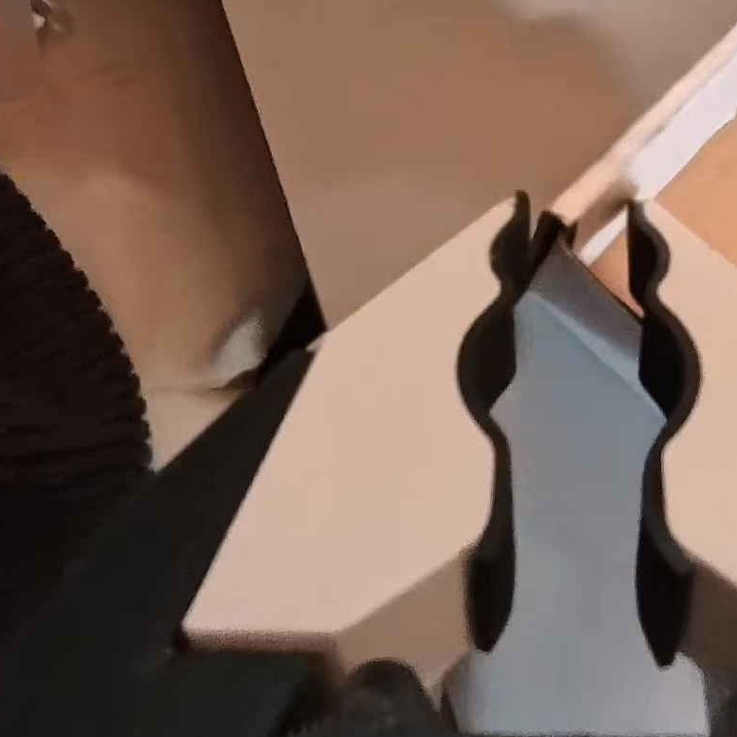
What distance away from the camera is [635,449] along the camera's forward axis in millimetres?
169

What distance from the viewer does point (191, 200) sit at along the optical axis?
264mm

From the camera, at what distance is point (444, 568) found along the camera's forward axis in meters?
0.072

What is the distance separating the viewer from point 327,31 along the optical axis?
0.182 meters

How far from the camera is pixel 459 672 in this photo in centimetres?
16.9

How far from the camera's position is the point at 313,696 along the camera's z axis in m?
0.069
